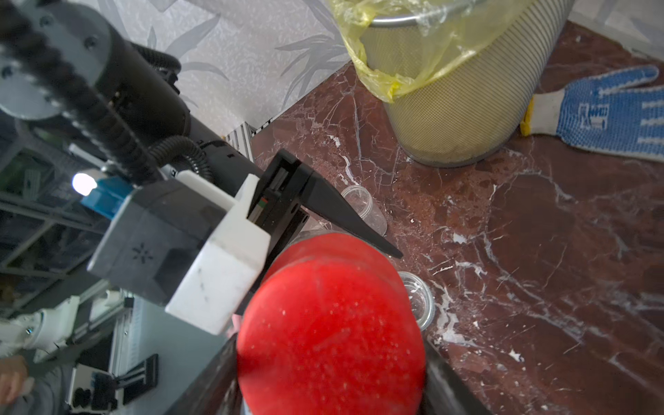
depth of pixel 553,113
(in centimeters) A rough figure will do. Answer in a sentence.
Pixel 553,113 appears at a camera distance of 37 centimeters.
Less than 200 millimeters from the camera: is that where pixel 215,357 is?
Yes.
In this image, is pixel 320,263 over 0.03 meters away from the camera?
Yes.
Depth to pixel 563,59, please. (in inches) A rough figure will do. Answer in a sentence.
The estimated depth of pixel 563,59 from the camera is 16 inches.
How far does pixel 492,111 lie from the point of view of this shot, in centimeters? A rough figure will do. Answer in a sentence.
The distance between the lens and pixel 492,111 is 32 centimeters.
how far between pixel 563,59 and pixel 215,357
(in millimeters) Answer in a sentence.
Pixel 563,59 and pixel 215,357 are 633 millimeters apart.
